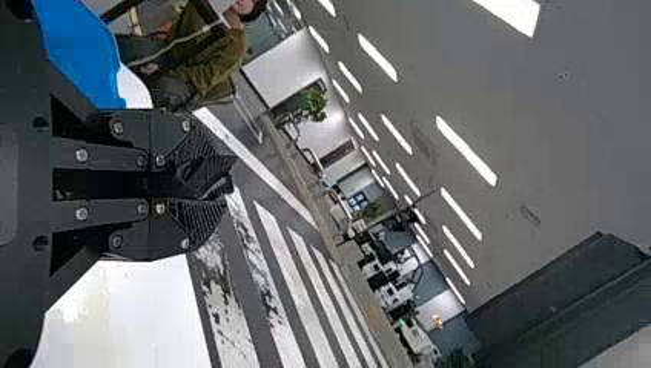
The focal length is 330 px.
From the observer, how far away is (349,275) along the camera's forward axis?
23.373ft

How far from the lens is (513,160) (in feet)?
12.12

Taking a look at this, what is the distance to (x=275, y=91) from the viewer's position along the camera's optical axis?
776.1 centimetres

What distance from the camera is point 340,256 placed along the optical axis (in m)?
7.10

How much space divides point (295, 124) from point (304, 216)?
261.9 cm

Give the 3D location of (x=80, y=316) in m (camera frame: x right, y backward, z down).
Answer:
(-0.250, -0.330, 0.135)

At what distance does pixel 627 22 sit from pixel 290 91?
6.63m

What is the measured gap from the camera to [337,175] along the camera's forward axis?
8.55 meters

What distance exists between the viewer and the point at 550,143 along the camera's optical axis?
2966 mm

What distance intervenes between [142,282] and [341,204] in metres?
8.21

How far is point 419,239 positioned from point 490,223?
17.271 ft

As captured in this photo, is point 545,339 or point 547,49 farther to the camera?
point 547,49

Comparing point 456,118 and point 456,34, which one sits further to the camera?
point 456,118

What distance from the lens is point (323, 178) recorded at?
27.890ft

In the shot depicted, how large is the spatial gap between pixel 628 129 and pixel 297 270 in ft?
10.76

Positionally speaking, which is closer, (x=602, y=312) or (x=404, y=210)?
(x=602, y=312)

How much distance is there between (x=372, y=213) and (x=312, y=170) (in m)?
1.98

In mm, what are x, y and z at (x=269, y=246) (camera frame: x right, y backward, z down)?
(-656, -3567, 682)

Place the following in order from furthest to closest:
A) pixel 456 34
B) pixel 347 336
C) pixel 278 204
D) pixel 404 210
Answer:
pixel 404 210, pixel 278 204, pixel 347 336, pixel 456 34

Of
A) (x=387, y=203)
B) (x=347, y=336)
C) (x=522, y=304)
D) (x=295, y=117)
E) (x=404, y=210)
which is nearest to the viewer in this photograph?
(x=522, y=304)

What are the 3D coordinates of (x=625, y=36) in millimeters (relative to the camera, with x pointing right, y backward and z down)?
(1660, -1868, -827)

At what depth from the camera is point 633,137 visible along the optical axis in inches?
85.24

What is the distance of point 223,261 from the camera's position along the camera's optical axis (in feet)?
7.91
